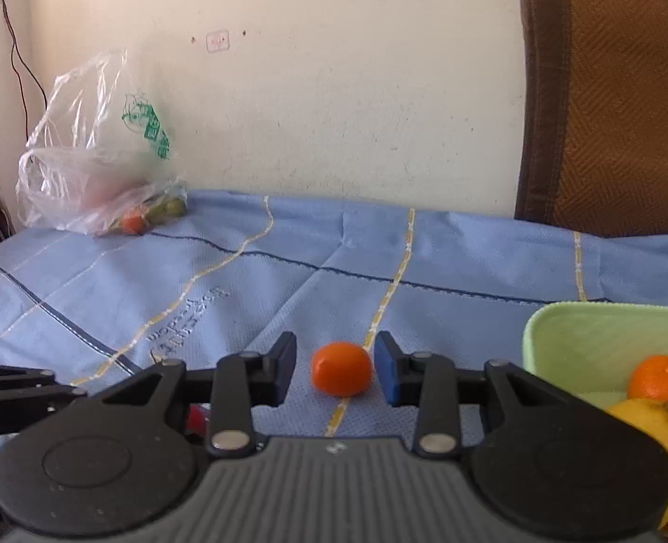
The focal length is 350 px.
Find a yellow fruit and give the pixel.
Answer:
[655, 425]

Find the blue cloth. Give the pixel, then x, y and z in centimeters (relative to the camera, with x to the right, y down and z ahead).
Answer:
[294,285], at (-3.2, 1.1, 28.3)

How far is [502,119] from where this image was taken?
0.873 feet

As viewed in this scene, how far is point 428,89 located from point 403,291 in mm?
183

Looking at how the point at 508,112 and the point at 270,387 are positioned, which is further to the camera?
the point at 508,112

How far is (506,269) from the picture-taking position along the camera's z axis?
0.275 meters

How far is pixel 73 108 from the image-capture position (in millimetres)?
350

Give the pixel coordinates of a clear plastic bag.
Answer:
(87,166)

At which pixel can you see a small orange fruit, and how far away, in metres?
[341, 369], 0.174 metres

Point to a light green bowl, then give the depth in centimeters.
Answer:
(590,336), 14.8 centimeters

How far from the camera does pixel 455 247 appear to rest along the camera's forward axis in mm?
308

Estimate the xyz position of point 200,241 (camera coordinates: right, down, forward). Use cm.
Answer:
(-14.2, -3.1, 35.5)

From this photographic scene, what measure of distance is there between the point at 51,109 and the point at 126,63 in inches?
4.78

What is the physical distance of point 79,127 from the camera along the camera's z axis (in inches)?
14.38

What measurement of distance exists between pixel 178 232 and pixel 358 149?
22.7cm

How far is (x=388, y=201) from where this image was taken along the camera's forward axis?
14.15 inches

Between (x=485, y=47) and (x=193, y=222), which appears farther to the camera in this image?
(x=193, y=222)

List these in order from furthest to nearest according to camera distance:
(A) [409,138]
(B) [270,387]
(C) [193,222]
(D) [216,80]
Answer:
(C) [193,222]
(D) [216,80]
(A) [409,138]
(B) [270,387]

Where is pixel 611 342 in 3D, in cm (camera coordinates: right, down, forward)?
(15.2, 4.0, 14.5)

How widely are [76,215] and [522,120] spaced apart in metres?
0.507

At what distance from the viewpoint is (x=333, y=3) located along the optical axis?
0.262m

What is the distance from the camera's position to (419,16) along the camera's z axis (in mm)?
243
